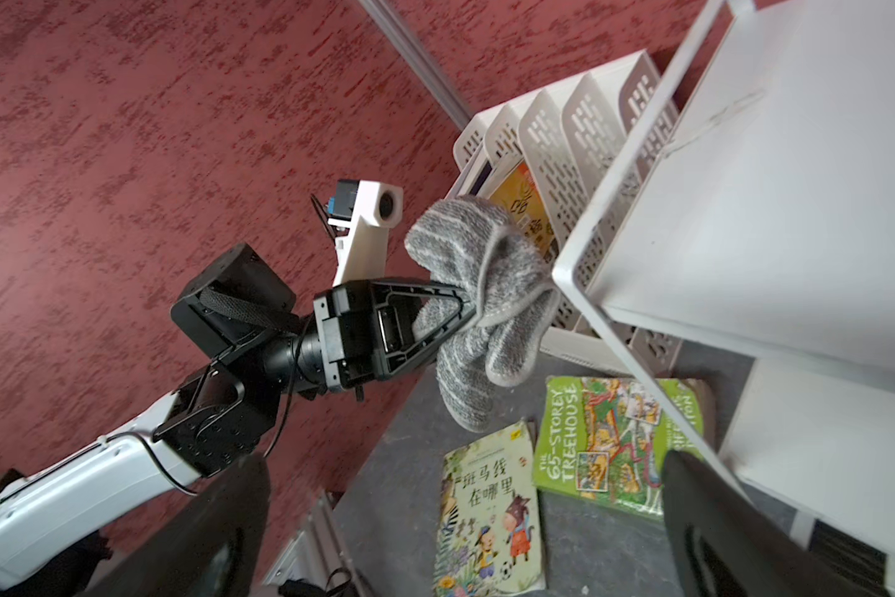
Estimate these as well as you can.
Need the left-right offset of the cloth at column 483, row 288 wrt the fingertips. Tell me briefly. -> 0.6 inches right.
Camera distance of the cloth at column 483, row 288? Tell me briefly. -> That's 10.4 inches.
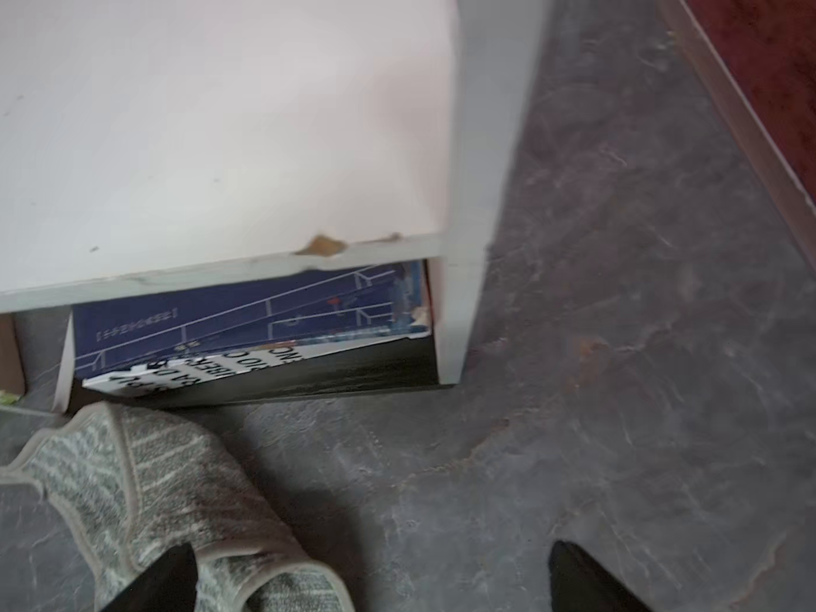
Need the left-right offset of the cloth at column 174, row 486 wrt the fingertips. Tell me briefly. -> 4.4 inches left.
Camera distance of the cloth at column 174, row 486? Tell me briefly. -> That's 8.9 inches.
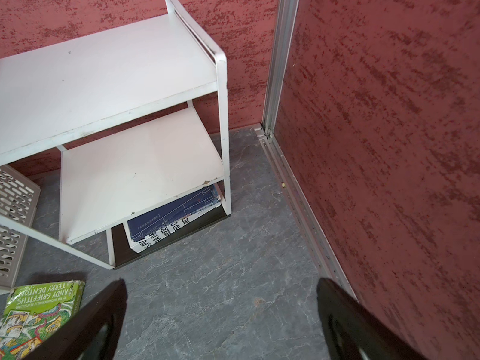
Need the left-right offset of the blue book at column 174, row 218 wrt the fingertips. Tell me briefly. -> 3.9 inches left.
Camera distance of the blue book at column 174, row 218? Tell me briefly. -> That's 17.3 inches.
